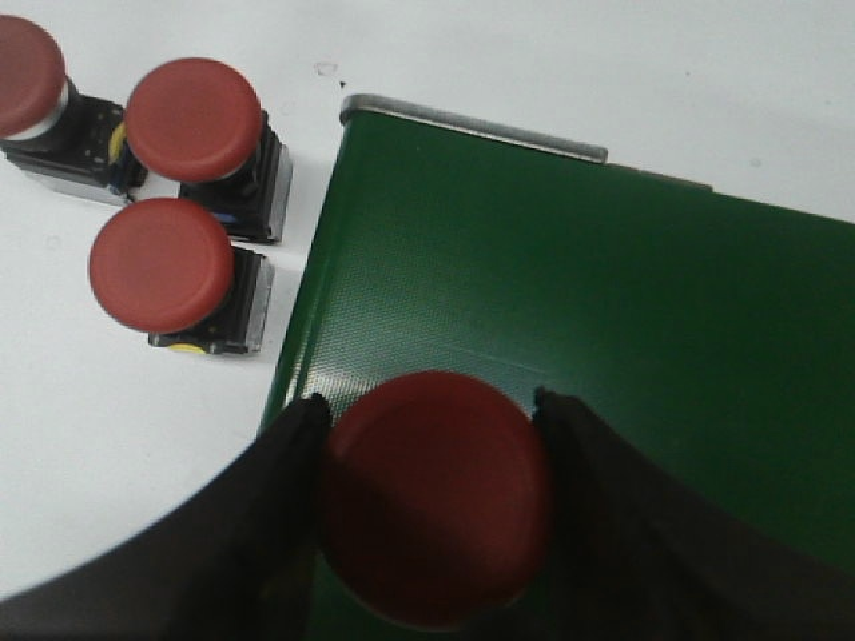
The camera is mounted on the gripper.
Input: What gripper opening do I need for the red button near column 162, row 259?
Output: 38 millimetres
